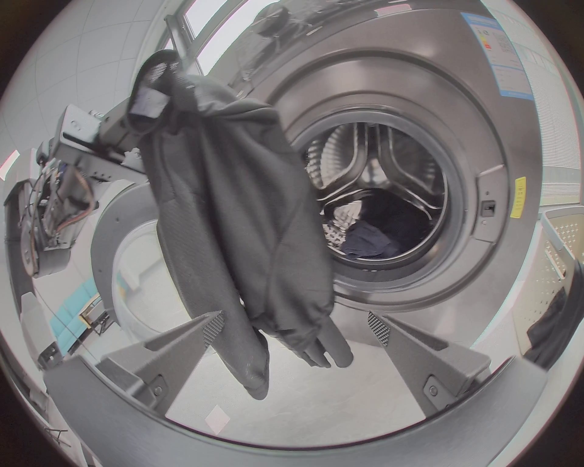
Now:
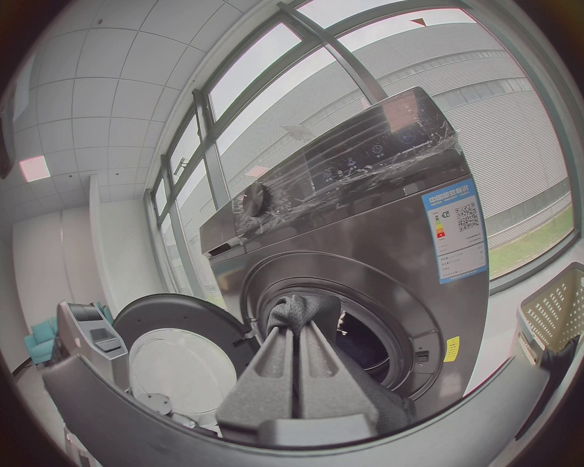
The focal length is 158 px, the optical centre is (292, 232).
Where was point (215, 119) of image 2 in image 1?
[194, 37]
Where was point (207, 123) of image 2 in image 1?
[184, 42]
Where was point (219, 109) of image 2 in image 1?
[198, 26]
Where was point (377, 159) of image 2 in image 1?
out of view
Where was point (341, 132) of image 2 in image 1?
out of view
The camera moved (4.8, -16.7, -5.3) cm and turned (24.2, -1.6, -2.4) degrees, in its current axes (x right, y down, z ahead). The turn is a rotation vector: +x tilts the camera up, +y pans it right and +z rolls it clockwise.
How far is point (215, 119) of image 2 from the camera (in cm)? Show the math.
Same point in image 1: (194, 37)
Lens distortion: too large to triangulate
Depth by eye ≈ 147.4 cm
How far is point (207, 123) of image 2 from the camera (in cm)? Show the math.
Same point in image 1: (184, 42)
Lens distortion: too large to triangulate
Depth by eye ≈ 151.0 cm
